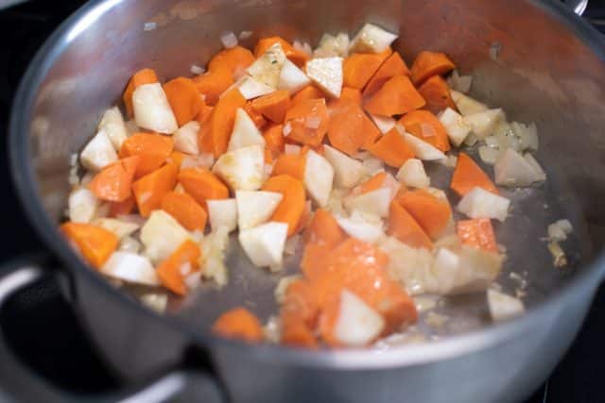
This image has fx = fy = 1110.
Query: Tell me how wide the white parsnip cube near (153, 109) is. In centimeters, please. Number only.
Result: 1.9
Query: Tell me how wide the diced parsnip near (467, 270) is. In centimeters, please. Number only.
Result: 2.1
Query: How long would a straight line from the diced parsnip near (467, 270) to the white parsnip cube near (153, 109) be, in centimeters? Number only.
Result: 17.3
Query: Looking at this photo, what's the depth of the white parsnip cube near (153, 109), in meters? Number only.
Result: 0.543
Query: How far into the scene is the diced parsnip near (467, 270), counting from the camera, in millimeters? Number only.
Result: 489
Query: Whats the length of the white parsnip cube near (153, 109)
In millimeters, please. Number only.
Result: 27
